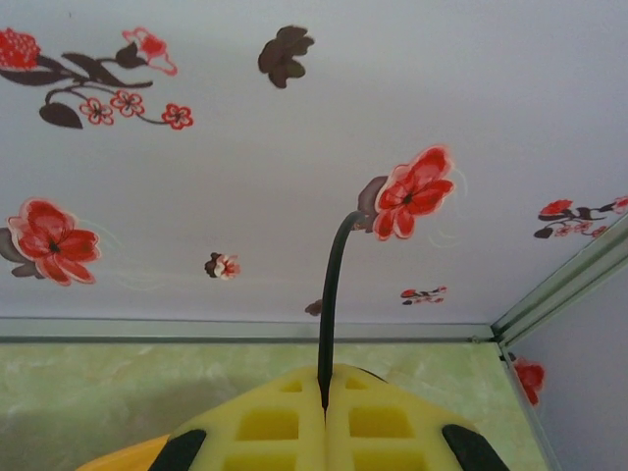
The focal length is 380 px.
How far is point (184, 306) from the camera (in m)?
0.452
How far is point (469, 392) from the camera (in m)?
0.491
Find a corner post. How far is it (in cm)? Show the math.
Position in the image: (559, 294)
Endpoints: (556, 272), (576, 296)
Size in pixels = sqrt((576 - 556)**2 + (296 - 272)**2) = 31 px
Real size ~ 4.0 cm
Depth = focal length * real size / size in pixels = 380 * 4.0 / 31 = 49.0 cm
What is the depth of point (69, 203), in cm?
31.7
